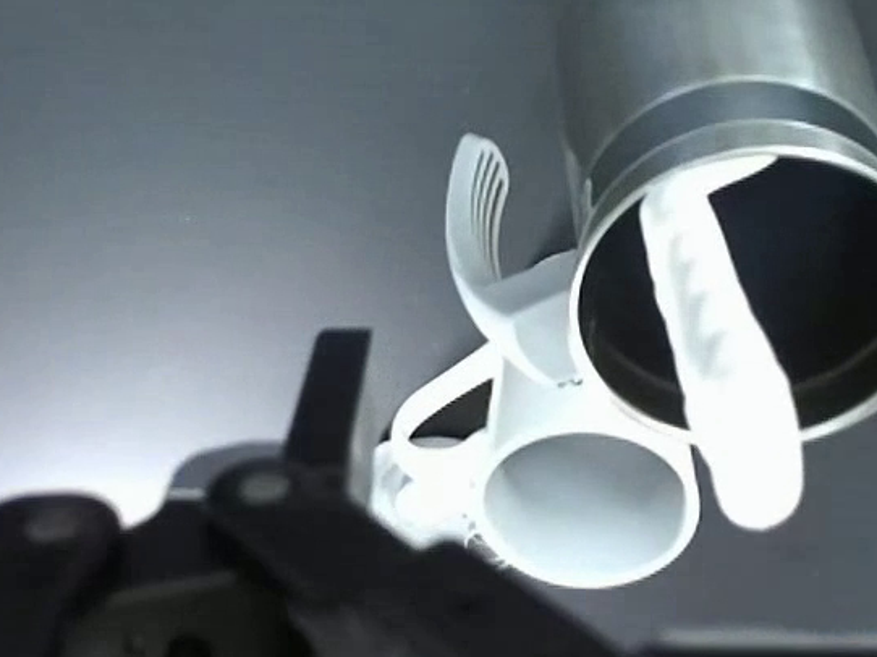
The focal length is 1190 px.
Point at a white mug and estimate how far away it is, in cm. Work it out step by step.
Position in the image: (567, 487)
Edges: (393, 419), (690, 539)
Apparent span = √((690 − 393)² + (539 − 419)²) = 320 px
Physical span ≈ 13.5 cm
Distance from the camera = focal length × physical span ÷ apparent span = 1190 × 13.5 ÷ 320 = 50.2 cm
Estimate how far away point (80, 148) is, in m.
0.534
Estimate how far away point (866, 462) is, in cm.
60.2
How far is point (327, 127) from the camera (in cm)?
51.9
